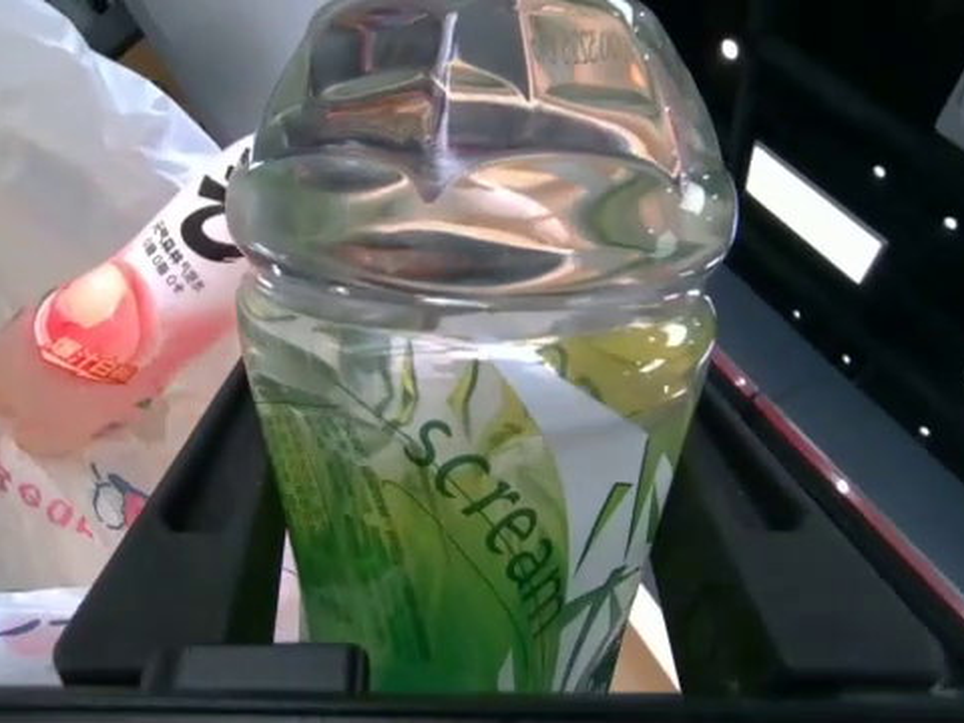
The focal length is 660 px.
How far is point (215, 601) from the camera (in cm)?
6.9
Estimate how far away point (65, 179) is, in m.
0.310
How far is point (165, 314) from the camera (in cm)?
26.3
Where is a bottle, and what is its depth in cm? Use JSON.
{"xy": [95, 348], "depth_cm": 26.3}
